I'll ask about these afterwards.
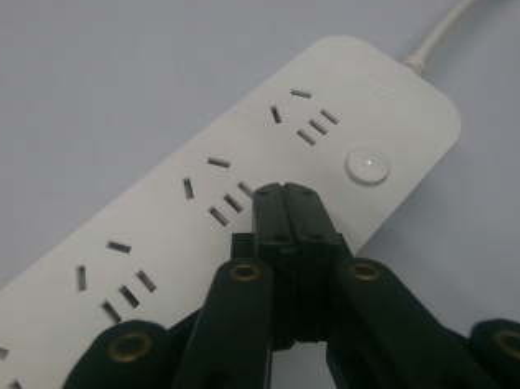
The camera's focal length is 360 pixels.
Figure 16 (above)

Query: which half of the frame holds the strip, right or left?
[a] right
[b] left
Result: [b] left
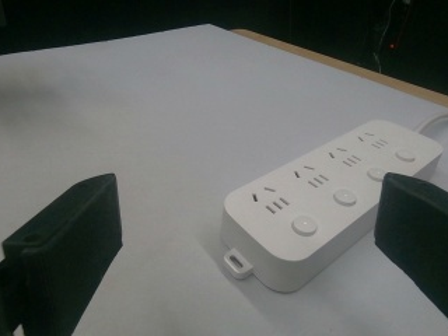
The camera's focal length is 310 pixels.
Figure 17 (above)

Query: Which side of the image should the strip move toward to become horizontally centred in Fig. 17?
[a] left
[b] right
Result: [a] left
